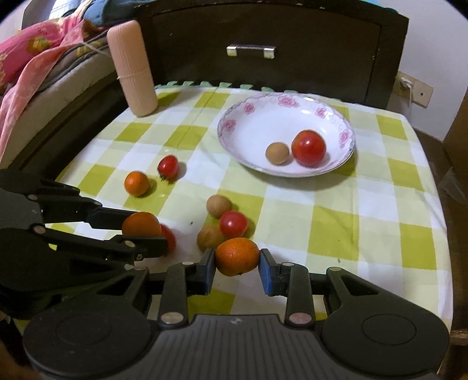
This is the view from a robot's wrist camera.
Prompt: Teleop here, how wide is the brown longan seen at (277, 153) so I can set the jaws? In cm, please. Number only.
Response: 2.9

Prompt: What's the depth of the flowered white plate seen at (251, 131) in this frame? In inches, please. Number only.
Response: 12.0

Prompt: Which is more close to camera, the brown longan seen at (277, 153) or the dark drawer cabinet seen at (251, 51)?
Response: brown longan

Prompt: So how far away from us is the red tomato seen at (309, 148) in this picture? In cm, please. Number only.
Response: 23.4

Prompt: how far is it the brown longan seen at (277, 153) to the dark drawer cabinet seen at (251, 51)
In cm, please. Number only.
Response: 23.5

